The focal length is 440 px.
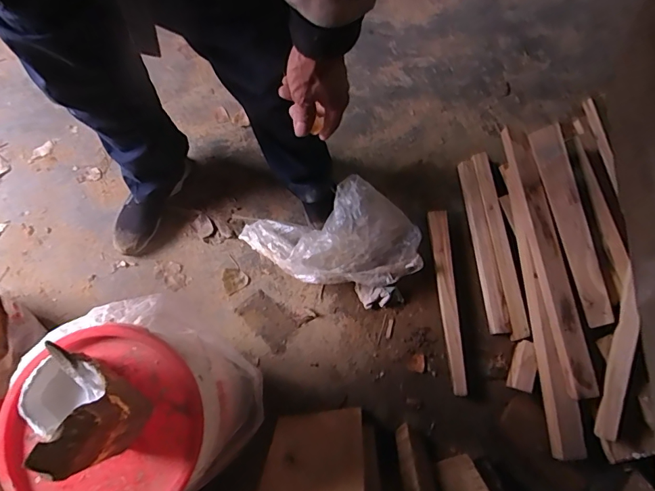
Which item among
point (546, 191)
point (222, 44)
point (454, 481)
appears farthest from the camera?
point (546, 191)

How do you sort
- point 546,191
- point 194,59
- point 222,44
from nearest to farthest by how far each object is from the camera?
point 222,44
point 546,191
point 194,59

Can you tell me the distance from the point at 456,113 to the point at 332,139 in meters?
0.39

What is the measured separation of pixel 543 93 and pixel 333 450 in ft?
3.92

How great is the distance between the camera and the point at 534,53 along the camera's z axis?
137.3 cm

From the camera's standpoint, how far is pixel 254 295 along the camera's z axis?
1077 millimetres

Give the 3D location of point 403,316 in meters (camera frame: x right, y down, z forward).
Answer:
(0.188, 0.175, 1.080)

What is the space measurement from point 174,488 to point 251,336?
45.5cm

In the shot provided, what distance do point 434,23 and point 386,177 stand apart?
59.1 cm

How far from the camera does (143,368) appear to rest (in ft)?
2.20

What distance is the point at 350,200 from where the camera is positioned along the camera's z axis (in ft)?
3.28

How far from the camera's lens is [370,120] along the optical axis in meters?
1.22

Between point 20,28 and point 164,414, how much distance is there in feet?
1.82

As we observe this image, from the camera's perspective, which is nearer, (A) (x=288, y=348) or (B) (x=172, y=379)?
(B) (x=172, y=379)

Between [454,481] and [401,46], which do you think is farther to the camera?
[401,46]

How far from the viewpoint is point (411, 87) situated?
49.66 inches

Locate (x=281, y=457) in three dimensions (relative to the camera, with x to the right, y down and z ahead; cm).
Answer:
(-8.8, 40.7, 83.8)

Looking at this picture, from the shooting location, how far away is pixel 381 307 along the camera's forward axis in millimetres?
1079

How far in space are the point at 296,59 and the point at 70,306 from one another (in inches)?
37.17

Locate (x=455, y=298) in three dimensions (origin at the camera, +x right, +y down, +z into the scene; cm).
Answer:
(31.4, 13.1, 107.4)

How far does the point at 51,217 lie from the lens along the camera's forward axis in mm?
1152

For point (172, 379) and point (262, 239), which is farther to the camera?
point (262, 239)

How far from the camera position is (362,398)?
103.1 cm
